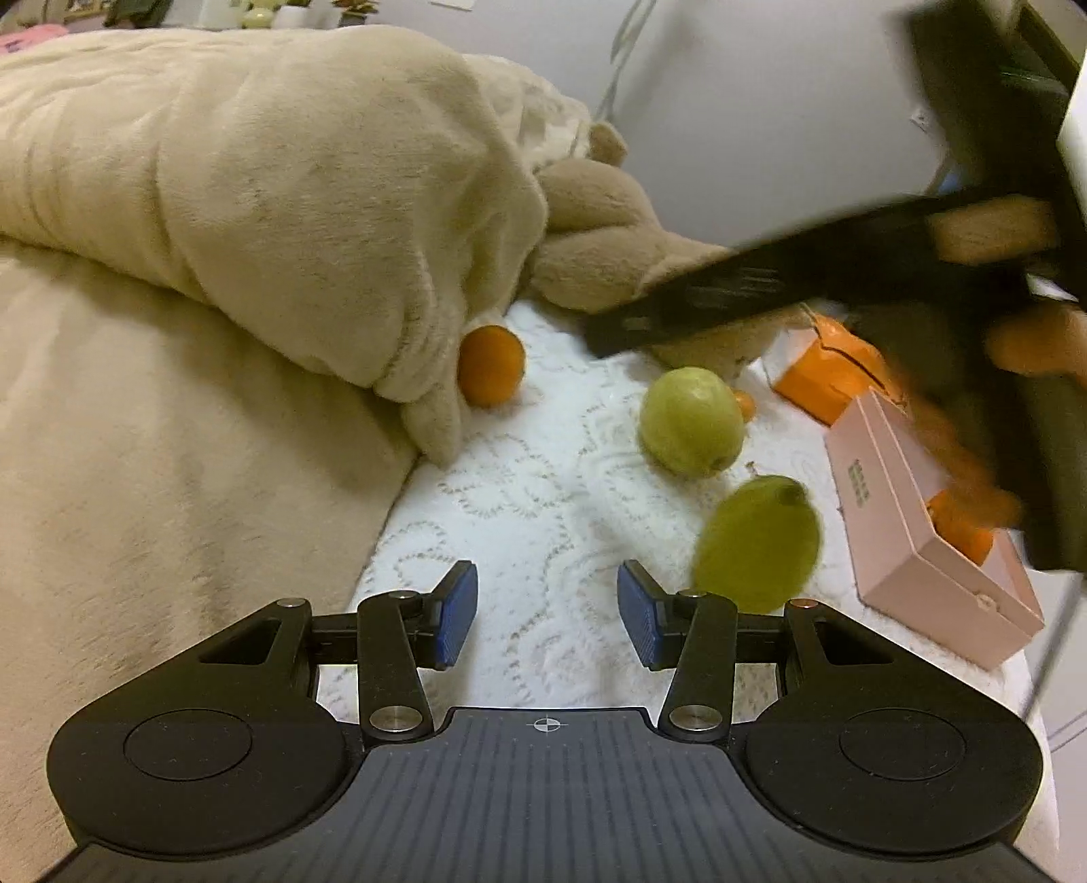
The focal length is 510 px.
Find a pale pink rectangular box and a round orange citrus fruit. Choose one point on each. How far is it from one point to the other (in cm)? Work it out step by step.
Pale pink rectangular box: at (904, 517), depth ≈ 26.3 cm
Round orange citrus fruit: at (491, 365), depth ≈ 25.1 cm
Gap across the image ≈ 27.0 cm
Depth gap = 26.3 − 25.1 = 1.2 cm
Total distance = √(gap across the image² + depth gap²) = √(27.0² + 1.2²) = 27.0 cm
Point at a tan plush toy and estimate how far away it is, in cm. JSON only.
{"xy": [612, 225], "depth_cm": 34.0}
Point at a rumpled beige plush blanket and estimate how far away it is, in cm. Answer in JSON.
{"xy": [272, 204], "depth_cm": 12.9}
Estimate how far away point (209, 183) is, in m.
0.124
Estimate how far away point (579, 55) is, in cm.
137.8
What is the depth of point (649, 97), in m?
1.442
